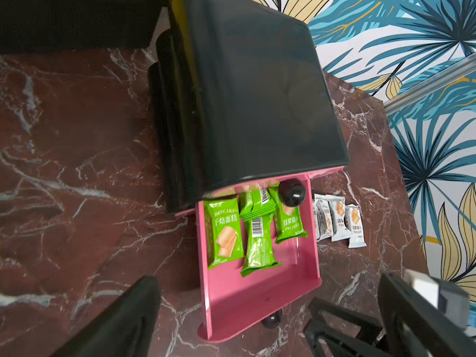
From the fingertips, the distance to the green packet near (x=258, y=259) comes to 22 cm.
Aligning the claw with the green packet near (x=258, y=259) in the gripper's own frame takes 1 cm left and 16 cm down.
